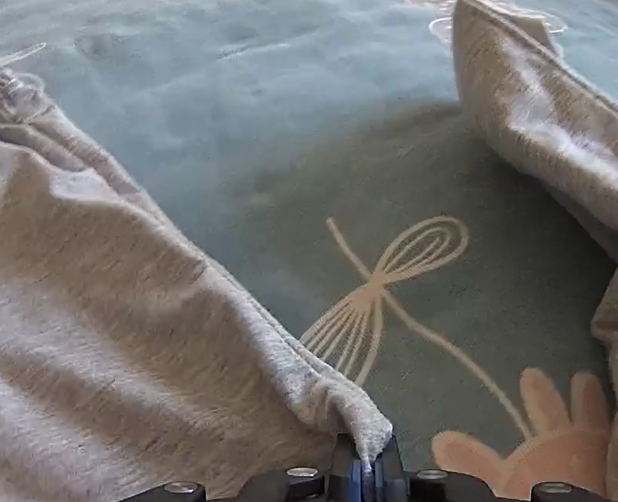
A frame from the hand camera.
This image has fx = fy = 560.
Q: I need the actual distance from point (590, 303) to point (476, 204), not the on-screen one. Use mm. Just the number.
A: 81
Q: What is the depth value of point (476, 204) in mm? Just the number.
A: 289
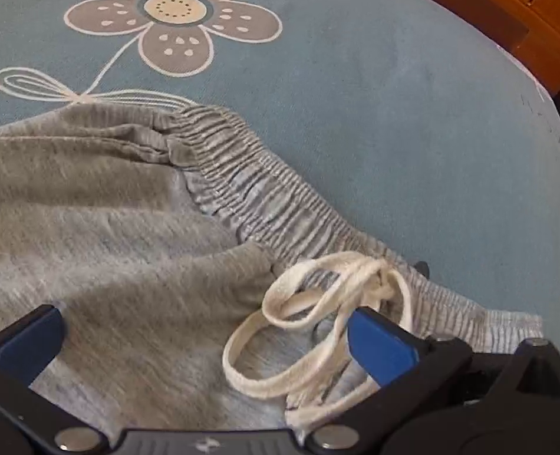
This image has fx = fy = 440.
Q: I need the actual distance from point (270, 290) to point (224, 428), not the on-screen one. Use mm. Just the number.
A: 60
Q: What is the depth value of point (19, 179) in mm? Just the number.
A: 156
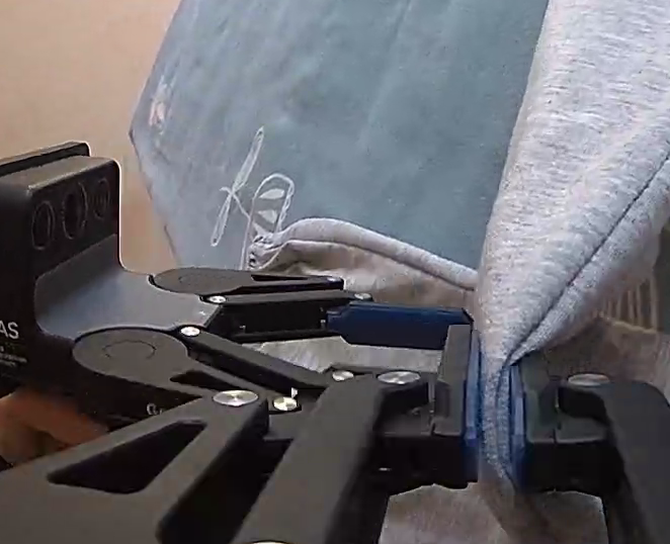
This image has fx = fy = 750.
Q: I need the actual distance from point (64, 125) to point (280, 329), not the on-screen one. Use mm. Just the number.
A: 1514
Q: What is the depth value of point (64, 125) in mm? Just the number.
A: 1658
